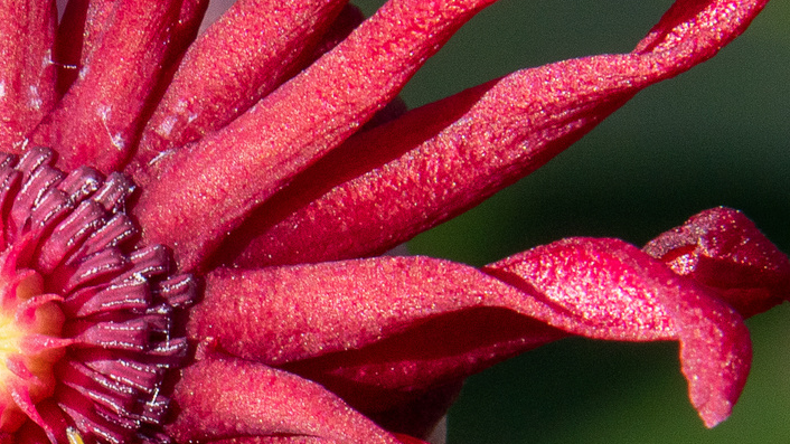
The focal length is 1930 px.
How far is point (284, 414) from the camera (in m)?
0.076
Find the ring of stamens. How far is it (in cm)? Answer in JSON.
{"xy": [2, 315], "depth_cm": 7.6}
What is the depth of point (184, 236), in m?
0.078
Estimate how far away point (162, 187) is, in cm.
7.8
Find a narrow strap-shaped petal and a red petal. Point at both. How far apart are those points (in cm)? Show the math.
Narrow strap-shaped petal: at (373, 67), depth: about 7.4 cm
Red petal: at (461, 308), depth: about 7.5 cm
Gap across the image: about 1.0 cm
Depth gap = 7.5 - 7.4 = 0.1 cm
Total distance = sqrt(gap across the image^2 + depth gap^2) = sqrt(1.0^2 + 0.1^2) = 1.0 cm
